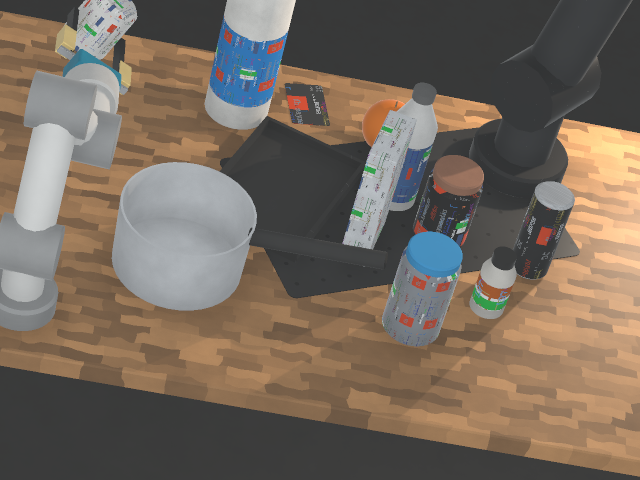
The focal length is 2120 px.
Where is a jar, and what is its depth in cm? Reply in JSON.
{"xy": [450, 198], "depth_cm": 271.3}
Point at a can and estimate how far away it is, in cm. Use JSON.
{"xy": [542, 229], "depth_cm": 271.6}
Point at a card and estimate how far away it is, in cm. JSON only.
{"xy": [307, 104], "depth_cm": 295.0}
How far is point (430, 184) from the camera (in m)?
2.728
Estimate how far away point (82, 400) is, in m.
3.604
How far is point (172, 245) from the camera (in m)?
2.685
